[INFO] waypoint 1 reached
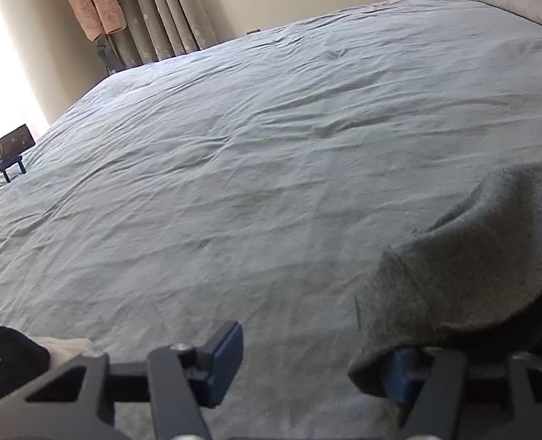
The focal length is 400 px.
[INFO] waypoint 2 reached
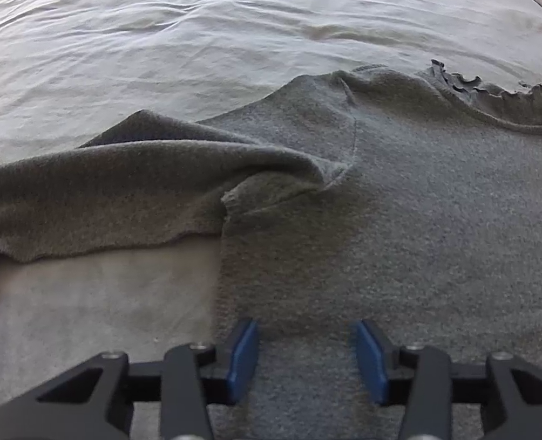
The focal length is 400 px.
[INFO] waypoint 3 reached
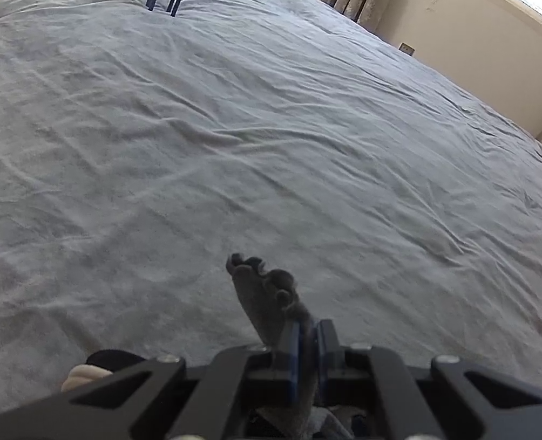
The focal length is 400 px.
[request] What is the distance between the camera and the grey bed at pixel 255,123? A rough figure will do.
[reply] 0.50 metres
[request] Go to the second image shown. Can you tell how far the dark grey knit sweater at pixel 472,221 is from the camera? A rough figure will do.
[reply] 0.20 metres
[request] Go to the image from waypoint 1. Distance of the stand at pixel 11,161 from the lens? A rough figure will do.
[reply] 0.91 metres
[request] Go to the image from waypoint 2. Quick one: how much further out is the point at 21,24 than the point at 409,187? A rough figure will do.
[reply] 0.17 metres
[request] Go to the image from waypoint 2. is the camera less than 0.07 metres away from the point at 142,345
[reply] Nope
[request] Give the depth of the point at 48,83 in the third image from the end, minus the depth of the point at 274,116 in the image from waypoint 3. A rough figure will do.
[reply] 1.52 metres
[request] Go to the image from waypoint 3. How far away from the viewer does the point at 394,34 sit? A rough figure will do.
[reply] 2.22 metres
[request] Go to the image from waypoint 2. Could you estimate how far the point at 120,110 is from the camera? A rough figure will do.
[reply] 0.26 metres
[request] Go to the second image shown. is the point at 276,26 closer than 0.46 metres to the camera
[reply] Yep
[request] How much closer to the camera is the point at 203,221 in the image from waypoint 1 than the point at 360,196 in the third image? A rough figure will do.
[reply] 0.07 metres
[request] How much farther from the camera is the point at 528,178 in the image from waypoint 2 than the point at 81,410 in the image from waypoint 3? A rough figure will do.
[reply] 0.16 metres
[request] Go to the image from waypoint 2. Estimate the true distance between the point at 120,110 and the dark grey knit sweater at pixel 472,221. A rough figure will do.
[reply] 0.24 metres
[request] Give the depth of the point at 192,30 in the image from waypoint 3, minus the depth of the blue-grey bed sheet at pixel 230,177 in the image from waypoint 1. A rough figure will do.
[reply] 0.26 metres
